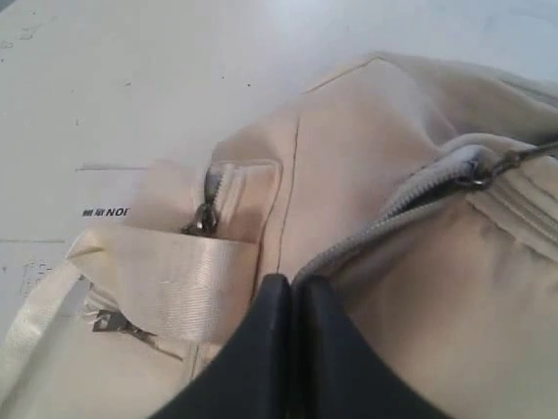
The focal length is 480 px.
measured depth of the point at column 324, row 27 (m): 0.47
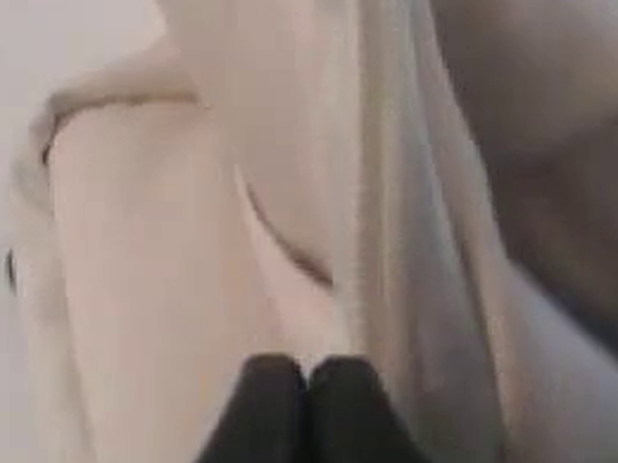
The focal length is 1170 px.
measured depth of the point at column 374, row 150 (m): 0.12
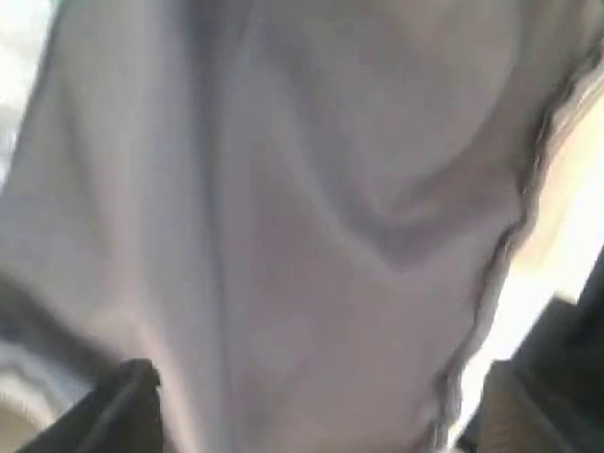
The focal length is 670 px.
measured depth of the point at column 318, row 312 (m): 0.24
